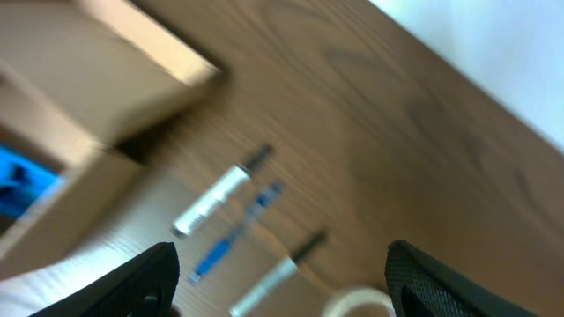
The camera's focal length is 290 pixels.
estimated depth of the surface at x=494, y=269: 35 cm.
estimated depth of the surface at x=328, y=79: 37 cm.
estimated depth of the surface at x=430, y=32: 39 cm.
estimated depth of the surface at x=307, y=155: 35 cm.
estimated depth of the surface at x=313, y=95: 36 cm.
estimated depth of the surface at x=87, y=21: 32 cm.
